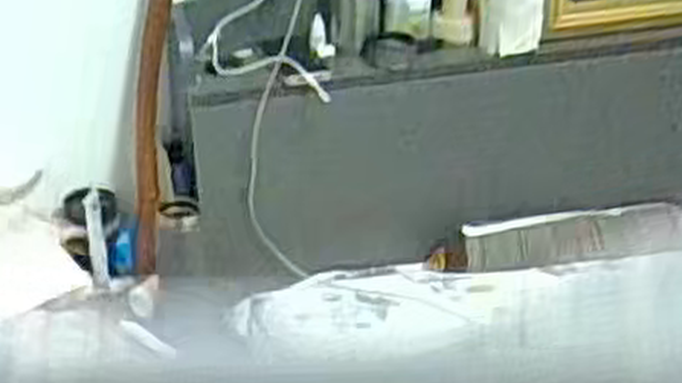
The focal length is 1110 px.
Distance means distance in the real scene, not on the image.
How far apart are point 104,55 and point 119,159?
15.5 centimetres

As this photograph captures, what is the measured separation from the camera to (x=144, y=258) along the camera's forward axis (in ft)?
5.44

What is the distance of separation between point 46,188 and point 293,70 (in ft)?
1.37

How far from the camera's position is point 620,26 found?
1756 millimetres

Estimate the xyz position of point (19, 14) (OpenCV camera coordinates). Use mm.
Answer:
(-472, -260, 1622)

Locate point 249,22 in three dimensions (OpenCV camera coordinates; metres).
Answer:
(-0.131, -0.240, 1.599)

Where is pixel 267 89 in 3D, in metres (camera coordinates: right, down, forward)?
(-0.101, -0.139, 1.533)

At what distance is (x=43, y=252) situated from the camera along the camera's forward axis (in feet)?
5.33

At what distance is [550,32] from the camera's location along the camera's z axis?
5.594ft

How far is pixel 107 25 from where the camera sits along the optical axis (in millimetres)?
1642

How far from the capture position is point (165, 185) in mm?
1615

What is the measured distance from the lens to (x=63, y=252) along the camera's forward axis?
164.1 centimetres

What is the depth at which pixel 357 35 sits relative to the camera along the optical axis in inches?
65.31

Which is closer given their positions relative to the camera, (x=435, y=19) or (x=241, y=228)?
(x=241, y=228)

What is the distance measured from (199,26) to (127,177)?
25.0 centimetres

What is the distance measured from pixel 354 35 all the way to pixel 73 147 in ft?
1.48

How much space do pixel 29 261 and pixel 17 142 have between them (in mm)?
191

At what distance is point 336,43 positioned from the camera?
1.64 metres

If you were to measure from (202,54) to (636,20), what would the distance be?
68.6 centimetres
